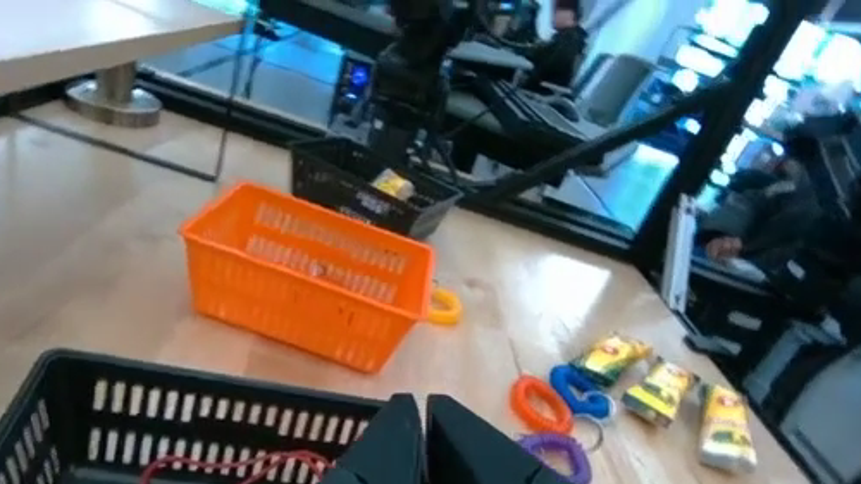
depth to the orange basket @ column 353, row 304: 33 centimetres
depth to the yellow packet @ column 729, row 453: 38 centimetres
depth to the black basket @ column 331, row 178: 53 centimetres
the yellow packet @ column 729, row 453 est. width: 3 centimetres
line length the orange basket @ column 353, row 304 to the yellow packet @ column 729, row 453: 28 centimetres
